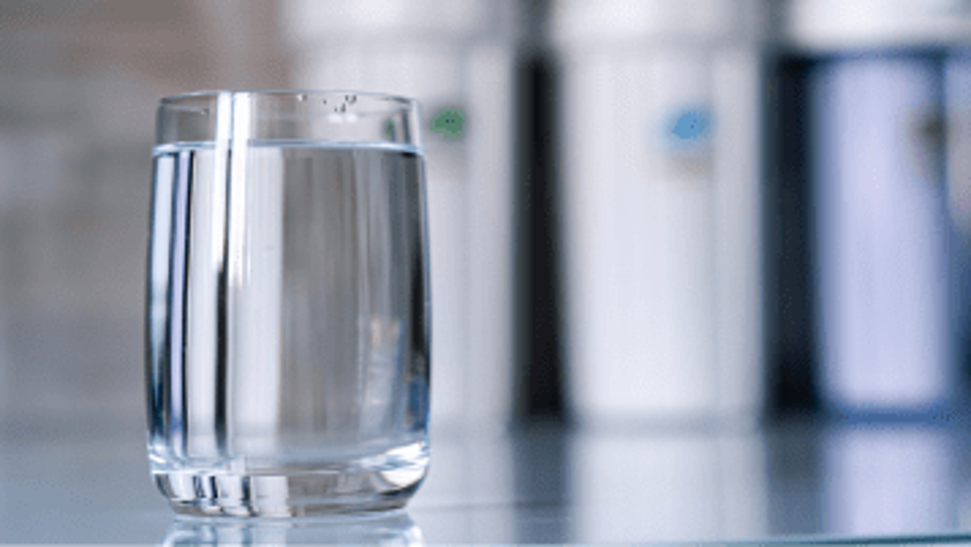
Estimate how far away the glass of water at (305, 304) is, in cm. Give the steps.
Endpoints: (283, 91), (283, 519)
Physical span ≈ 11.2 cm
Span in pixels = 519 - 91 = 428 px
Focal length ≈ 1300 px
Depth = focal length × physical span / span in pixels = 1300 × 11.2 / 428 = 34.0 cm
